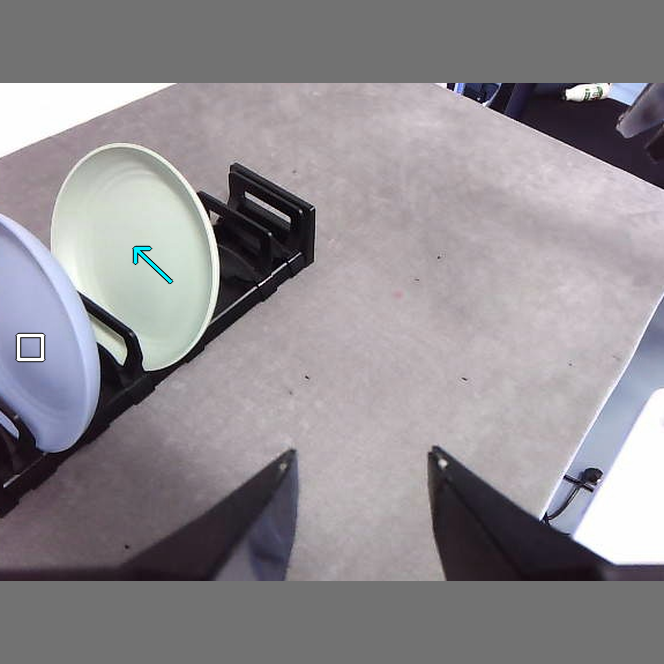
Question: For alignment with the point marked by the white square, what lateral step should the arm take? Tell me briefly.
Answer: 274 mm left, roughly.

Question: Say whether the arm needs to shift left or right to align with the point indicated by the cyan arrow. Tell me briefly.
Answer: The point indicated by the cyan arrow? left.

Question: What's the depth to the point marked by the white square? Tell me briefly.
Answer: 434 mm.

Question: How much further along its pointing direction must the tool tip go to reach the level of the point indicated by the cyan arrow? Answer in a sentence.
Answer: It's 379 mm.

